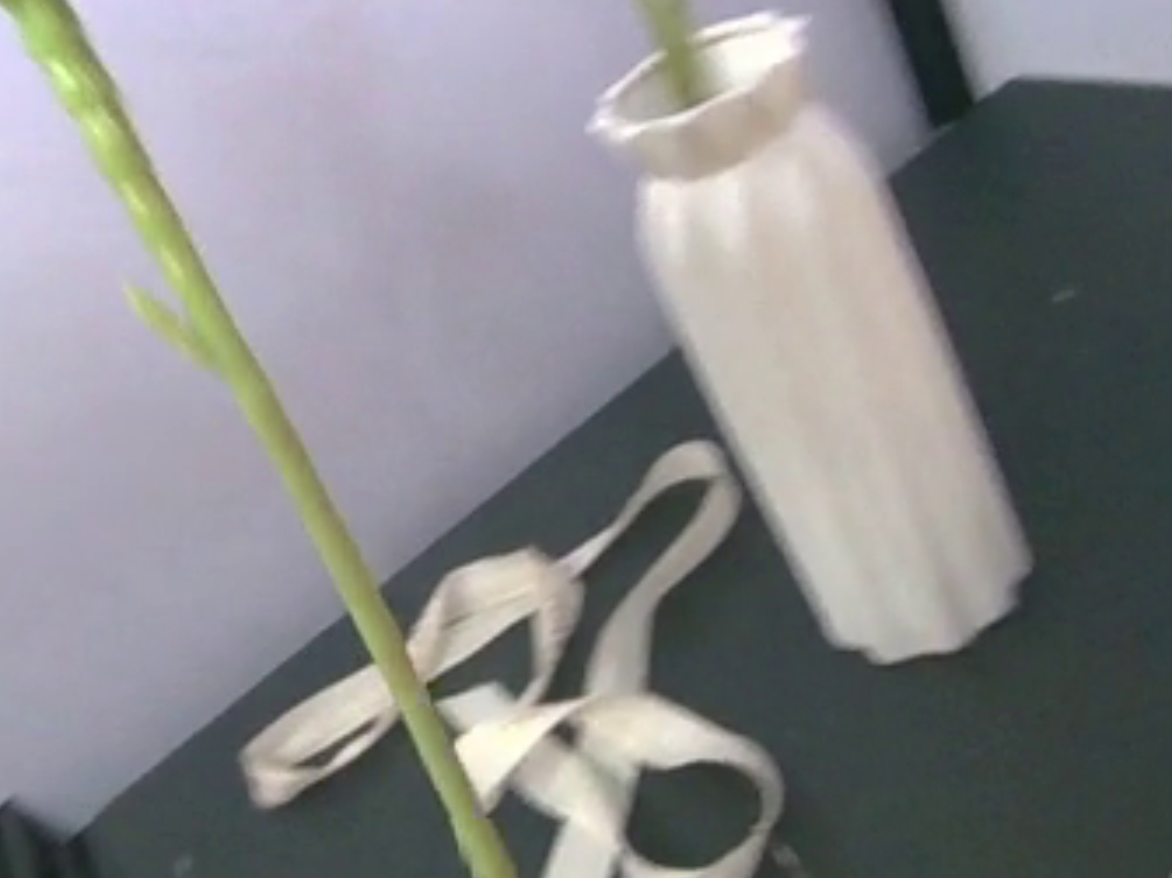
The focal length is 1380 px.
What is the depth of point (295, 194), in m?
0.737
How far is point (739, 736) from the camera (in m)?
0.542
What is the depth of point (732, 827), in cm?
50.5
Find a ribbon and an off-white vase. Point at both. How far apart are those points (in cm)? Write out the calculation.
Ribbon: pixel (516, 743), depth ≈ 55.7 cm
Off-white vase: pixel (788, 278), depth ≈ 43.5 cm
Offset in the image plane ≈ 19.1 cm
Depth offset = 55.7 - 43.5 = 12.2 cm
Total distance = sqrt(offset in the image plane^2 + depth offset^2) = sqrt(19.1^2 + 12.2^2) = 22.7 cm
